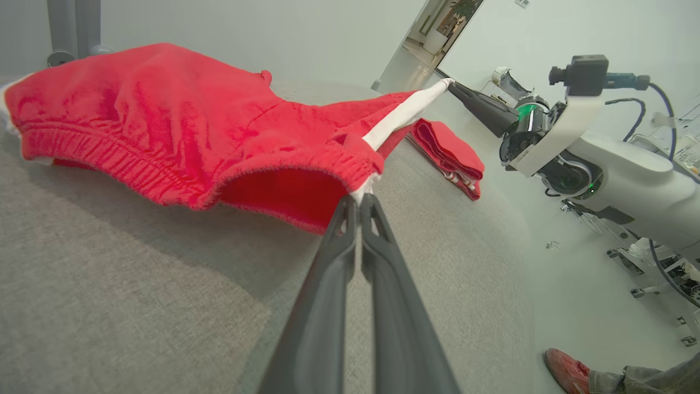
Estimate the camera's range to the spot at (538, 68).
303 cm.
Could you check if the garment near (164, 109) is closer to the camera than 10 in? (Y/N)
Y.
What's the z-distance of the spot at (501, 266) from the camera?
34 cm.
